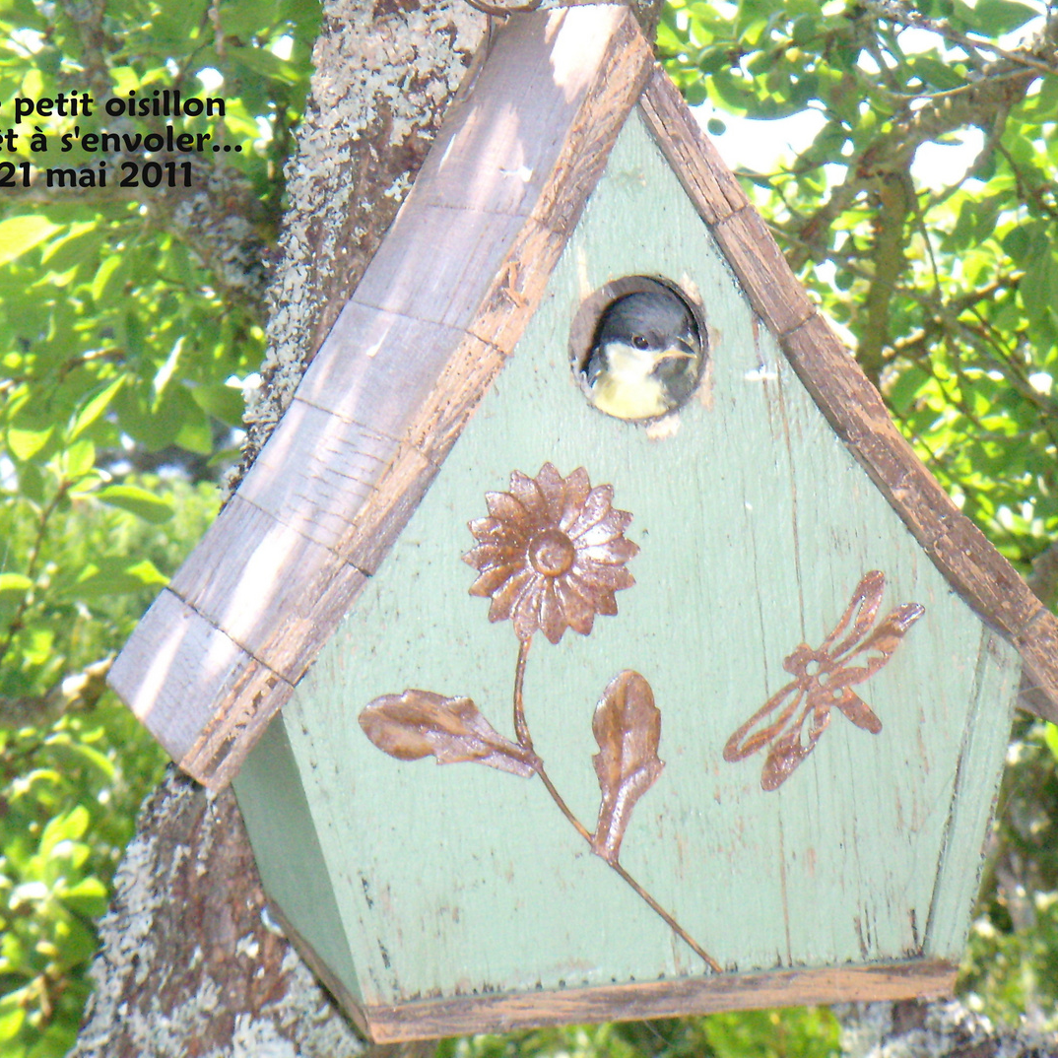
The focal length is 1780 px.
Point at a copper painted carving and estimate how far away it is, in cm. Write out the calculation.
Position in the image: (546, 596)
Edge pixels: (525, 477), (716, 970)
Apparent span = √((716 − 525)² + (970 − 477)²) = 529 px
Physical span ≈ 14.0 cm
Depth = focal length × physical span ÷ apparent span = 1780 × 14.0 ÷ 529 = 47.1 cm
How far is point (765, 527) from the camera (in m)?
0.49
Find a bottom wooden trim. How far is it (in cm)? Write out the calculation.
Position in the image: (633, 1000)
Edge pixels: (345, 1012), (952, 983)
Apparent span = √((952 − 345)² + (1012 − 983)²) = 608 px
Physical span ≈ 17.0 cm
Depth = focal length × physical span ÷ apparent span = 1780 × 17.0 ÷ 608 = 49.8 cm
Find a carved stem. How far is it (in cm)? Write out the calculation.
Position in the image: (574, 822)
Edge pixels: (517, 654), (716, 971)
Apparent span = √((716 − 517)² + (971 − 654)²) = 374 px
Physical span ≈ 10.0 cm
Depth = focal length × physical span ÷ apparent span = 1780 × 10.0 ÷ 374 = 47.6 cm
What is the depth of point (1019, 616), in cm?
49.5
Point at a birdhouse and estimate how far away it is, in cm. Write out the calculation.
Position in the image: (594, 603)
Edge pixels: (502, 29), (672, 1015)
Apparent span = √((672 − 502)² + (1015 − 29)²) = 1001 px
Physical span ≈ 27.1 cm
Depth = focal length × physical span ÷ apparent span = 1780 × 27.1 ÷ 1001 = 48.2 cm
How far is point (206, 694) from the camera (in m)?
0.45
